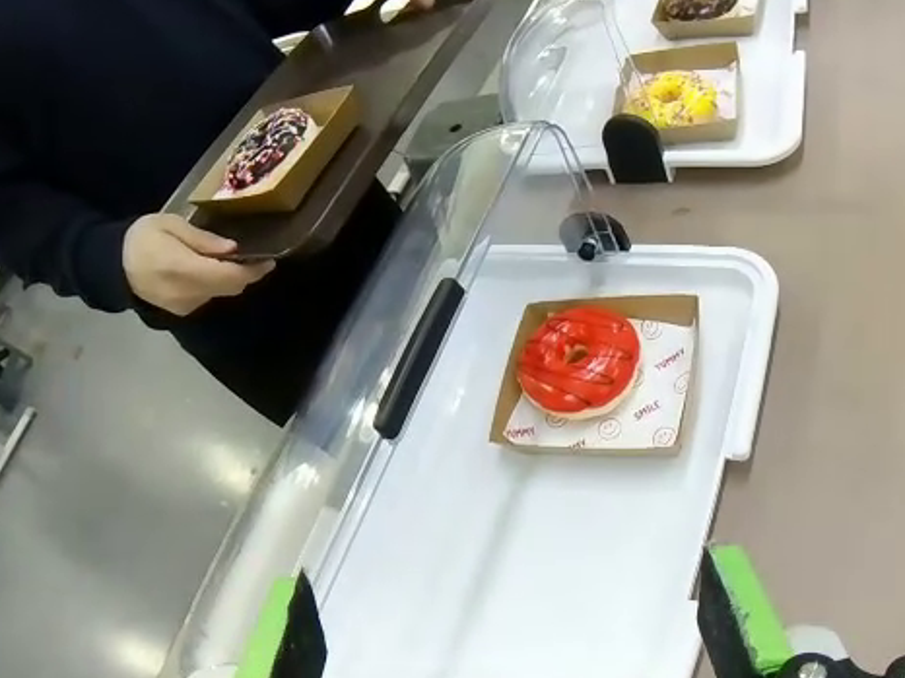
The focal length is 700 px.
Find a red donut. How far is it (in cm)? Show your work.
Pixel: (579, 360)
Edges: (527, 345), (632, 380)
Apparent size = √((632 − 527)² + (380 − 345)²) = 111 px
Real size ≈ 8.5 cm
Distance from the camera = focal length × real size / apparent size = 700 × 8.5 / 111 = 53.6 cm
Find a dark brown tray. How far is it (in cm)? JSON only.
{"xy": [395, 61], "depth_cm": 61.1}
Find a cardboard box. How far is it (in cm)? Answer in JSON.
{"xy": [333, 107], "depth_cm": 55.4}
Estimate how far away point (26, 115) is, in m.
0.533
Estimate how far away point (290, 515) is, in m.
0.350
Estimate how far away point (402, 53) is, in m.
0.616
